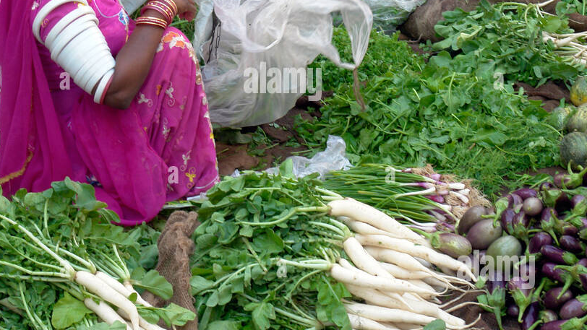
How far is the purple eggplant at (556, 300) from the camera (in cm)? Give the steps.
Opposite edges: (543, 297), (572, 297)
True span ≈ 8.0 cm
Span in pixels = 572 - 543 = 29 px
Focal length ≈ 940 px
Depth = focal length * true span / span in pixels = 940 * 8.0 / 29 = 259.3 cm
